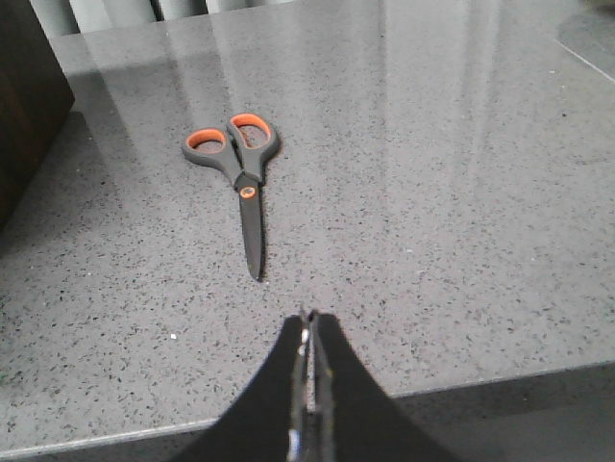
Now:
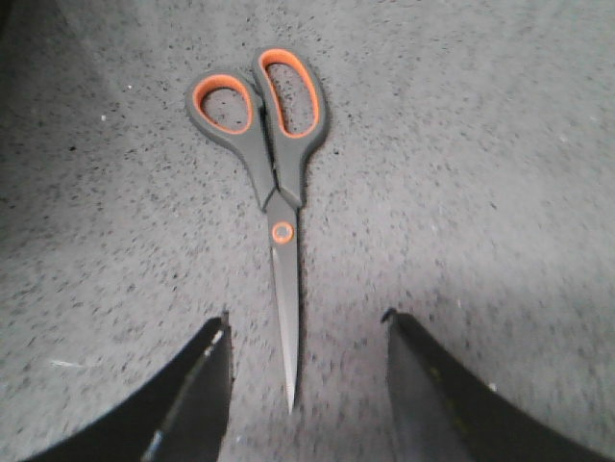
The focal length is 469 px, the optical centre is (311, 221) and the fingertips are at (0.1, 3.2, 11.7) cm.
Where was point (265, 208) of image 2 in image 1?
[236, 185]
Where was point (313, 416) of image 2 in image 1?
[276, 284]
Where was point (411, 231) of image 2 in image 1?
[342, 185]
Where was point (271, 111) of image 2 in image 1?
[238, 140]
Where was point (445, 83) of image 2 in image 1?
[358, 117]
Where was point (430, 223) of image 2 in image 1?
[355, 179]
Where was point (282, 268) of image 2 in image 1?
[248, 209]
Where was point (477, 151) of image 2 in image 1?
[383, 143]
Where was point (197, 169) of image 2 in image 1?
[189, 179]
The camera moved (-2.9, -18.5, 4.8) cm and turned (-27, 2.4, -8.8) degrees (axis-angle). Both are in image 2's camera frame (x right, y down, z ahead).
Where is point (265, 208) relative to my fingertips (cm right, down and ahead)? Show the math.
In image 1: (236, 185)
Lens distortion: small
With the camera's turn undone = (236, 185) rotated by (27, -2.4, 8.8) degrees = (227, -82)
Disparity in y = -82 - 208 = -290 px
Pixels from centre = -82 - 221 = -303 px
Depth = (focal length · move down - pixels from centre · move ahead) / disparity = (469 · (-18.5) - (-303) · 4.8) / (-290) = (-8676.5 - (-1454.4)) / (-290) = -7222.1 / (-290) = 24.9 cm
Right of the camera = (x - centre x) · depth / focal length = (265 - 311) · 24.9 / 469 = -2.4 cm
Down from the camera = (y - centre y) · depth / focal length = (208 - 221) · 24.9 / 469 = -0.7 cm
From the fingertips = (right, down, depth) - fingertips = (-2.4, -0.7, 24.9) - (0.1, 3.2, 11.7) = (-2.5, -3.9, 13.2) cm
Is that point where the fingertips would close? no
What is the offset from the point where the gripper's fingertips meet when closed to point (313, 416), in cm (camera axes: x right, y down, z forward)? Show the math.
In image 1: (276, 284)
Lens distortion: small
With the camera's turn undone = (276, 284) rotated by (27, -2.4, 8.8) degrees = (262, 49)
Disparity in y = 49 - 416 = -367 px
Pixels from centre = 49 - 221 = -172 px
Depth = (focal length · move down - pixels from centre · move ahead) / disparity = (469 · (-18.5) - (-172) · 4.8) / (-367) = (-8676.5 - (-825.6)) / (-367) = -7850.9 / (-367) = 21.4 cm
Right of the camera = (x - centre x) · depth / focal length = (313 - 311) · 21.4 / 469 = 0.1 cm
Down from the camera = (y - centre y) · depth / focal length = (416 - 221) · 21.4 / 469 = 8.9 cm
From the fingertips = (right, down, depth) - fingertips = (0.1, 8.9, 21.4) - (0.1, 3.2, 11.7) = (0.0, 5.7, 9.7) cm
Is that point where the fingertips would close? no
